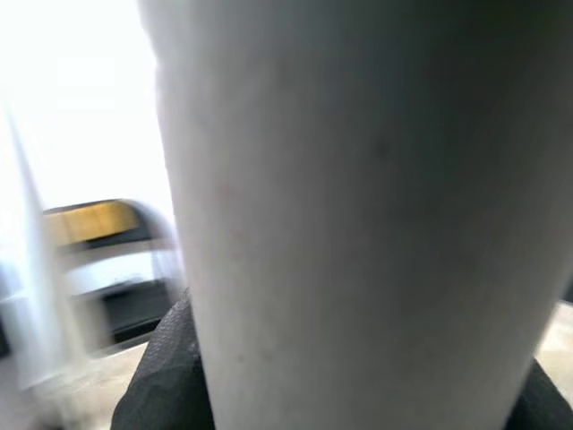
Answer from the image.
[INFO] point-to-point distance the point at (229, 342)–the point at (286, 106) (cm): 5
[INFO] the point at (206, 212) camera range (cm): 8
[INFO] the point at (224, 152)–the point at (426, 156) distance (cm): 4
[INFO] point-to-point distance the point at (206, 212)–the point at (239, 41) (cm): 3
